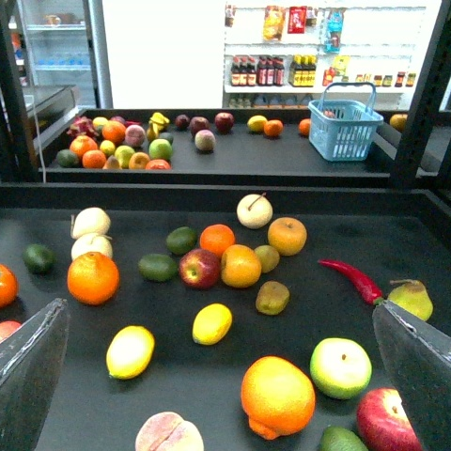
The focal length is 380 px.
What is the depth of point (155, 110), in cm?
187.6
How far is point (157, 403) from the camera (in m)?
0.54
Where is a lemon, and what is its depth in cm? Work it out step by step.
Location: (130, 352)
Edge pixels: (121, 379), (138, 326)
Span in pixels = √((138 − 121)² + (379 − 326)²) = 56 px
Real span ≈ 8.4 cm
Depth = focal length × real span / span in pixels = 380 × 8.4 / 56 = 57.0 cm
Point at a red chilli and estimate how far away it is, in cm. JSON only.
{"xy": [365, 284], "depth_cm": 73.7}
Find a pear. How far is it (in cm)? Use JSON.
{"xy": [411, 299], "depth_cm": 64.4}
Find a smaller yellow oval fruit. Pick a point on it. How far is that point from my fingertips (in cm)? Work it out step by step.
Where the fingertips would meet: pixel (217, 313), depth ≈ 10.0 cm
Smaller yellow oval fruit: pixel (211, 322), depth ≈ 62.5 cm
Ahead = object depth − fingertip depth = 62.5 − 10.0 = 52.5 cm
Right of the fingertips ≈ 3.2 cm
Down from the fingertips ≈ 13.3 cm
Straight-line distance = √(ahead² + right² + down²) = √(52.5² + 3.2² + 13.3²) = 54.3 cm
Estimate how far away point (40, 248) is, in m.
0.80
